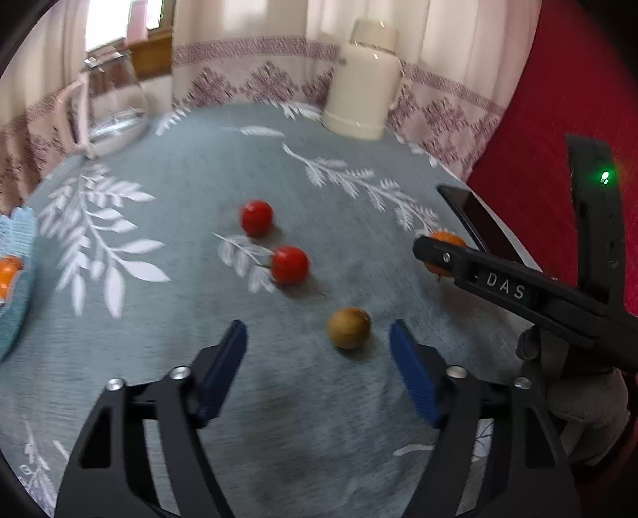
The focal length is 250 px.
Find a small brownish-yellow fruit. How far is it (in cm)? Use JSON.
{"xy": [349, 328], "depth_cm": 13.6}
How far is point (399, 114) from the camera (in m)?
0.594
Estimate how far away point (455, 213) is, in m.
0.288
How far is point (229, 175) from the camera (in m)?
0.260
